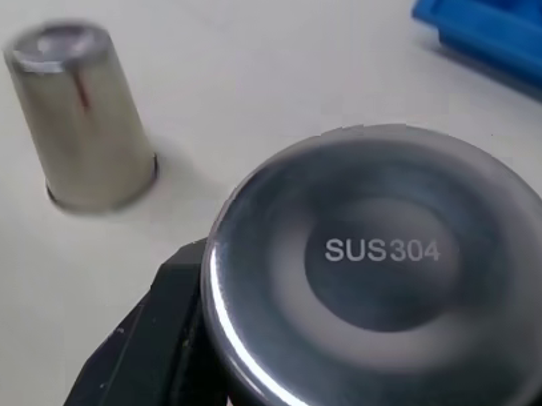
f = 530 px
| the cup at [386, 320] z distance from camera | 6 centimetres |
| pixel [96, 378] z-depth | 6 centimetres |
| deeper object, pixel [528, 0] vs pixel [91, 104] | pixel [528, 0] |
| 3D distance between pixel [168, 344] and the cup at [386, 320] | 3 centimetres |
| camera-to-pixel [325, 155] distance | 8 centimetres |
